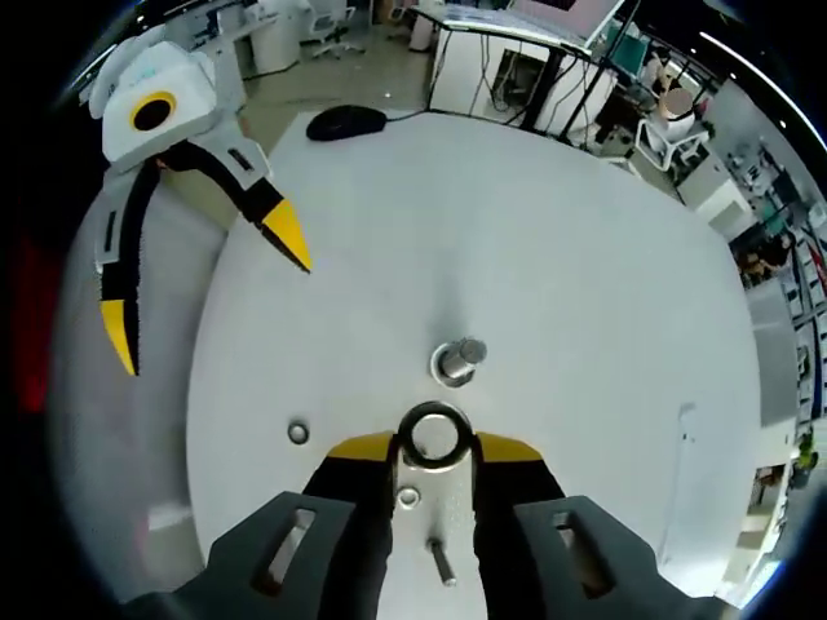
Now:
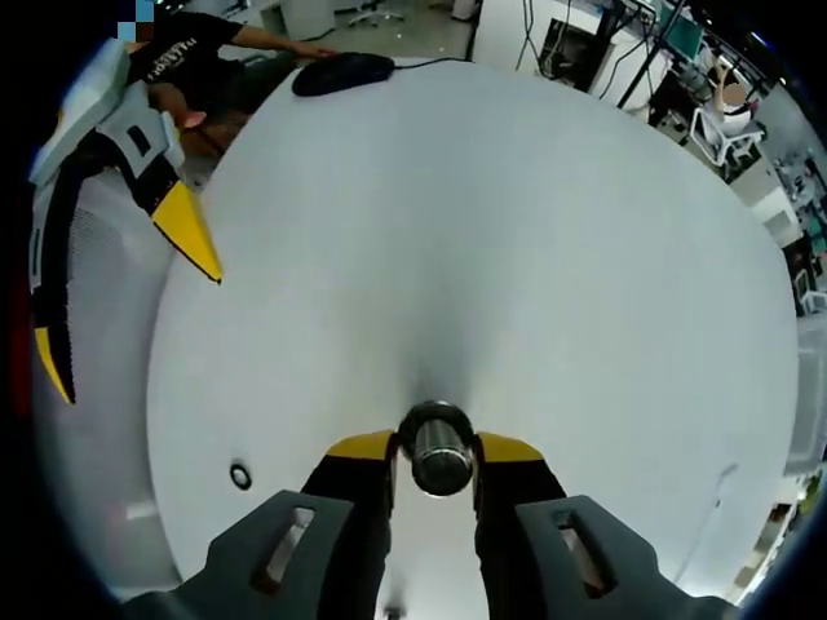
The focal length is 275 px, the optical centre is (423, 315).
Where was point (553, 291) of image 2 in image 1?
[512, 276]
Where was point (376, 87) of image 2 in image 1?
[375, 136]
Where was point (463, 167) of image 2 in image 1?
[446, 201]
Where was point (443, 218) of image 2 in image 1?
[438, 235]
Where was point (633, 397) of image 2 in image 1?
[580, 340]
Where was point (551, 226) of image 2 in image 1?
[507, 236]
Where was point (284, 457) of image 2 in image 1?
[342, 404]
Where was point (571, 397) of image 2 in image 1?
[534, 340]
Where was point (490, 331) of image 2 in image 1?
[475, 301]
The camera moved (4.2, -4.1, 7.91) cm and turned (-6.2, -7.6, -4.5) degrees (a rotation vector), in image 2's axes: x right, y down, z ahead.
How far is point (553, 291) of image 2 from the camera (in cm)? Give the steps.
In image 1: (512, 276)
Lens distortion: too large to triangulate
Depth by eye ≈ 15.3 cm
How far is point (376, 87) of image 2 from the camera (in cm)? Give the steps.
In image 1: (375, 136)
Lens distortion: too large to triangulate
Depth by eye ≈ 20.1 cm
